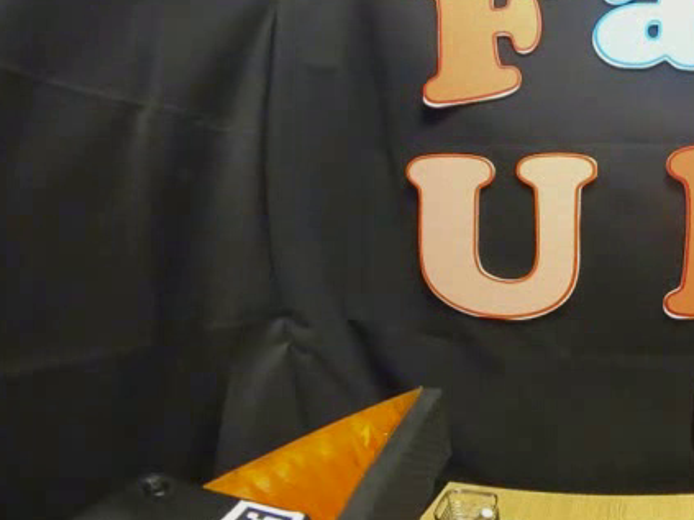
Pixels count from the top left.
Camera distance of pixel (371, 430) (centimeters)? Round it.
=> 13 cm, roughly.
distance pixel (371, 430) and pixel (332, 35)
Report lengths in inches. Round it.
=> ~36 in
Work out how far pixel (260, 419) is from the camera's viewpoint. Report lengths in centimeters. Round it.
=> Approximately 85 cm.
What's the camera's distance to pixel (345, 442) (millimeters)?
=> Around 126 mm.
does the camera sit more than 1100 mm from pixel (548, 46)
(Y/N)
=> N.
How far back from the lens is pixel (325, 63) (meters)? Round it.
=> About 0.89 m.
